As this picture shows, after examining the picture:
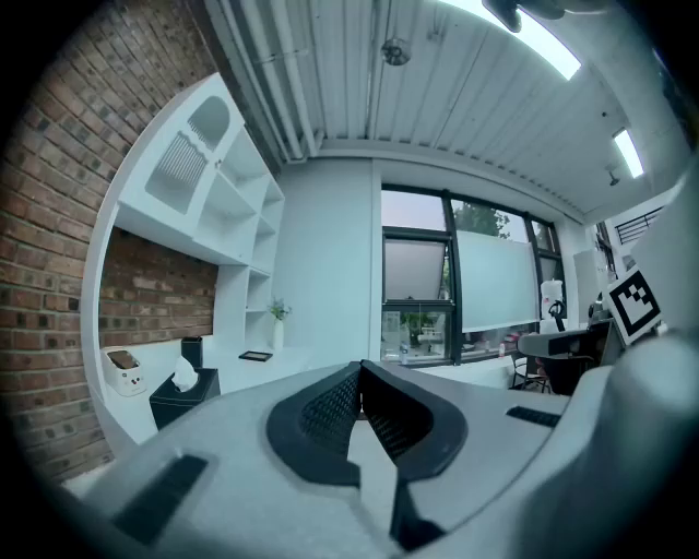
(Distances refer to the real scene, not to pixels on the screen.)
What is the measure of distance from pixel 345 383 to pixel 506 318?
2.595 m

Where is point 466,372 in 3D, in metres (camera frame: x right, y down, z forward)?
(1.060, 0.888, 1.274)

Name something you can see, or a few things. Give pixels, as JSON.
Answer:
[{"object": "tissue box", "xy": [180, 396]}]

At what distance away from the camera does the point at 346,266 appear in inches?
58.37

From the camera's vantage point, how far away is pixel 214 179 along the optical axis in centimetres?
54.9

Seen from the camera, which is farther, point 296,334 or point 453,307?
point 453,307

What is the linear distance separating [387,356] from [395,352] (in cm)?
10.6

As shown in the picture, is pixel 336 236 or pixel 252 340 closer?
pixel 252 340

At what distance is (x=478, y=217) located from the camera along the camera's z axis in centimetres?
196.2

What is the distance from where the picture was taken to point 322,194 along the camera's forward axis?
162.9 centimetres

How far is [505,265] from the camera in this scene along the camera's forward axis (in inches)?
72.06

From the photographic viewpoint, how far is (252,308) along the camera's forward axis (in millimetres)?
979

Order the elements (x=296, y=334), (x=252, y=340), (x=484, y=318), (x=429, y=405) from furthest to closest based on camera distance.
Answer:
(x=484, y=318)
(x=296, y=334)
(x=252, y=340)
(x=429, y=405)

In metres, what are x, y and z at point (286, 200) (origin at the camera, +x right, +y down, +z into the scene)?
(-0.740, -0.859, 1.596)

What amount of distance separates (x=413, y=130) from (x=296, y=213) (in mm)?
1706

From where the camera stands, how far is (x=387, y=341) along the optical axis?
166.9cm

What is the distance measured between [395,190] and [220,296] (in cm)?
219.4

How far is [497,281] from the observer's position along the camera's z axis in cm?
178.2
